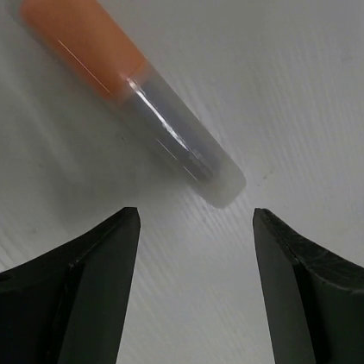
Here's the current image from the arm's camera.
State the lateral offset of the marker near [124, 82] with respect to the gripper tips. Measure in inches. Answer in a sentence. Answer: The arm's lateral step to align the jaws with the marker near [124, 82] is 1.0 inches to the left.
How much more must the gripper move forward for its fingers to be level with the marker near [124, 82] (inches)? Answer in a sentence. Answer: For the fingertips to be even with the marker near [124, 82], the arm must advance 1.0 inches.
